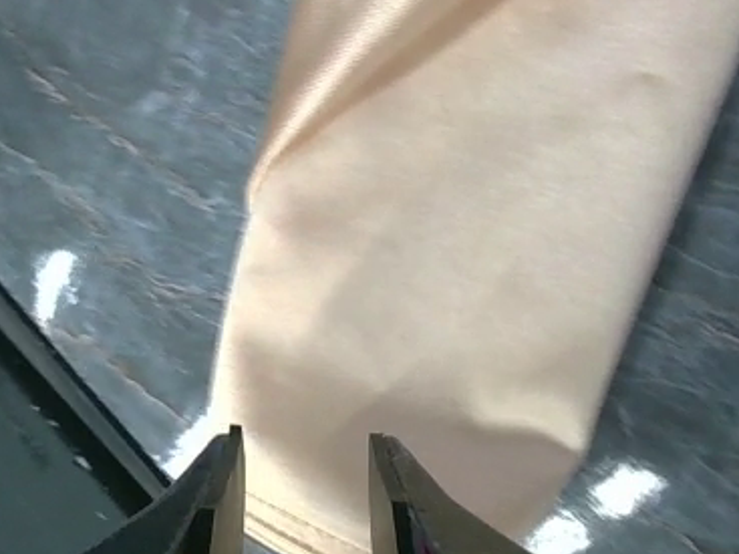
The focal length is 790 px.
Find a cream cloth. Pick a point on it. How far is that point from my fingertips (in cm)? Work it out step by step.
Where the fingertips would meet: at (306, 454), depth ≈ 14.9 cm
Cream cloth: at (518, 35), depth ≈ 16.2 cm
Forward = object depth - fingertip depth = 16.2 - 14.9 = 1.3 cm
Right of the fingertips ≈ 4.4 cm
Down from the fingertips ≈ -8.4 cm
Total distance = √(forward² + right² + down²) = √(1.3² + 4.4² + (-8.4)²) = 9.6 cm
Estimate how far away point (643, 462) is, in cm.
17.2
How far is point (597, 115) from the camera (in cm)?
15.7
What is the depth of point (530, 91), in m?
0.162
